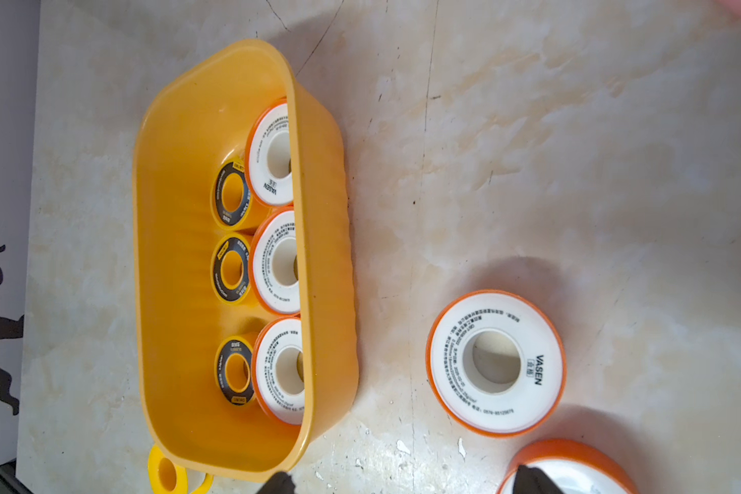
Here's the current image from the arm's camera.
The lateral correction needed for the sealing tape seen at (496,359) is to the right.
The lateral correction needed for the shallow yellow-orange plastic storage box seen at (218,437) is to the left.
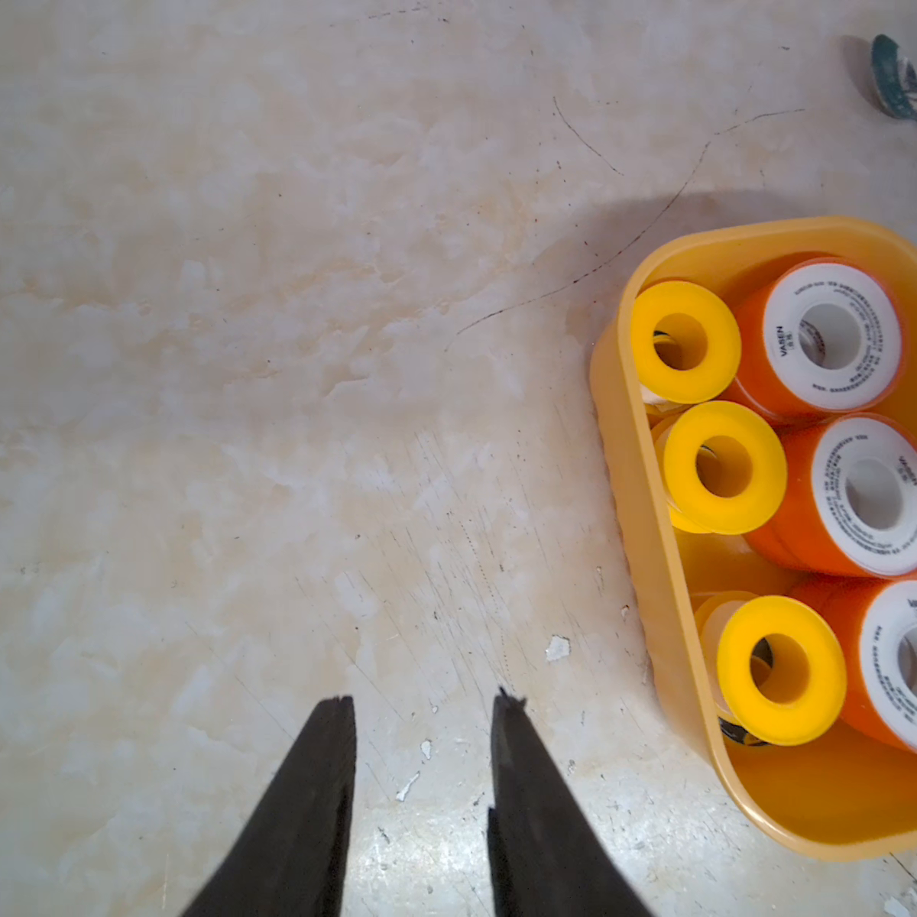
The lateral correction needed for the sealing tape seen at (820,326) is to the right.
The lateral correction needed for the yellow roll seen at (718,450) is to the right.
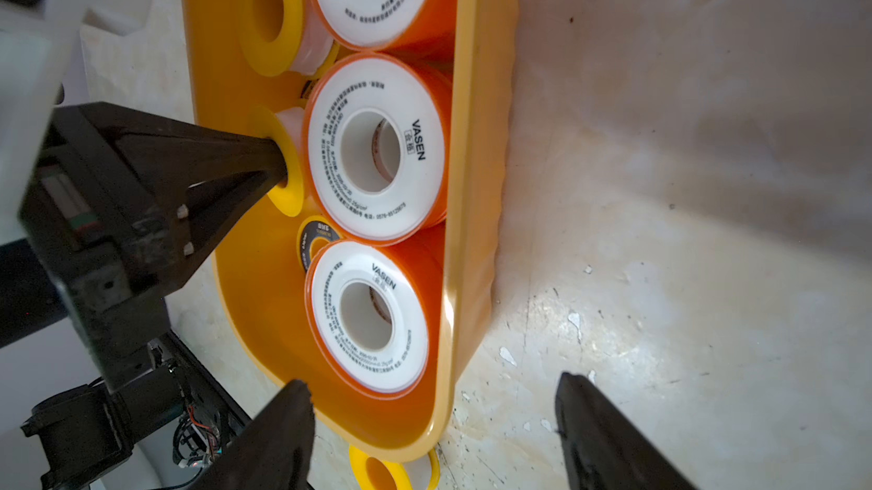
The lateral correction needed for the yellow roll seen at (393,483) is to the left.
The lateral correction needed for the shallow yellow-orange plastic storage box seen at (393,429) is to the left.
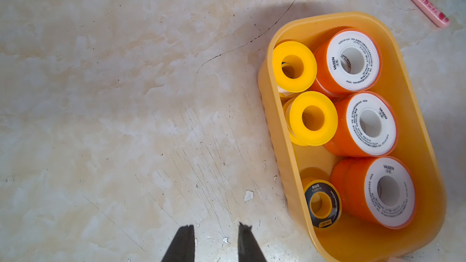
The lateral correction needed for the yellow roll seen at (295,65) is to the right.
The lateral correction needed for the orange roll seen at (348,58) is to the right.
